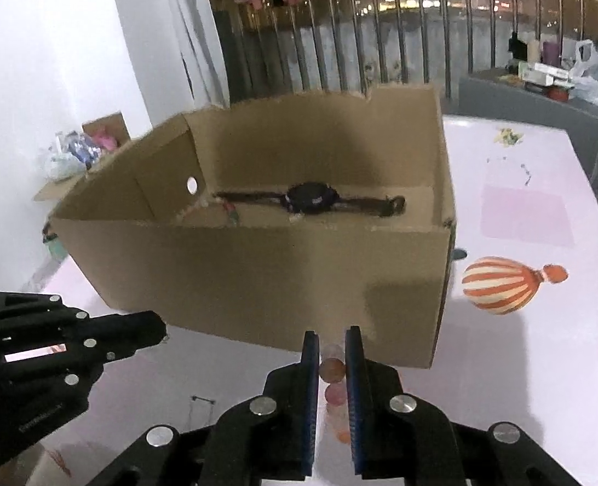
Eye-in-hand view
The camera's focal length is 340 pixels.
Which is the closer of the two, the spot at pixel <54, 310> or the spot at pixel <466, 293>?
The spot at pixel <54, 310>.
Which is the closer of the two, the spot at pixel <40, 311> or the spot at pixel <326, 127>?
The spot at pixel <40, 311>.
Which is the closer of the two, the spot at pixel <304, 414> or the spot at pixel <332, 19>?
The spot at pixel <304, 414>.
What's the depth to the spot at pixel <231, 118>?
Approx. 36.0 cm.
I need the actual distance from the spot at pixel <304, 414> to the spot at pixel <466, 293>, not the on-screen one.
Approx. 19.4 cm.
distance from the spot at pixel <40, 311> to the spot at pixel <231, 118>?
Approx. 28.2 cm.
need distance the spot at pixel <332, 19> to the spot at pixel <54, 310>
Approx. 234.6 cm.
